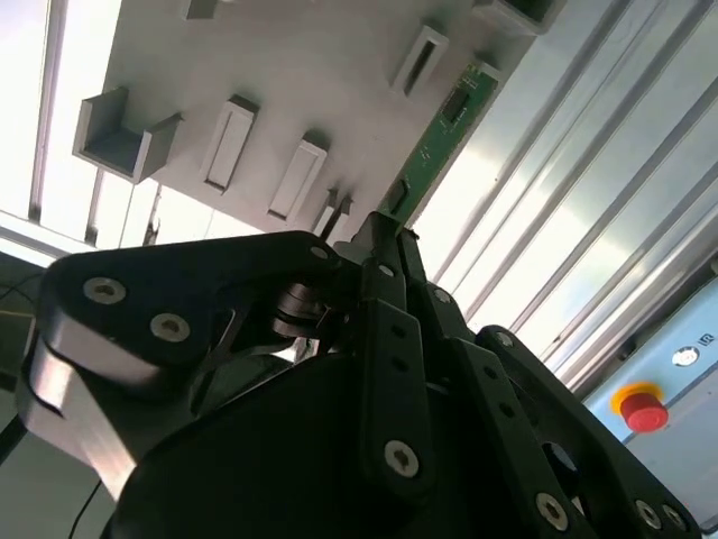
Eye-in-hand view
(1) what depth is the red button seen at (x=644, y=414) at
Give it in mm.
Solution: 318 millimeters
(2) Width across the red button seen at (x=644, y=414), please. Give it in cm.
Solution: 2.7 centimeters
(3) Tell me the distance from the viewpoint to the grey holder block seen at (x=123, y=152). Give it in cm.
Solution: 26.3 centimeters
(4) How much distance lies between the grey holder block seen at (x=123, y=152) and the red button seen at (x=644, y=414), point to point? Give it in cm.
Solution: 39.3 centimeters
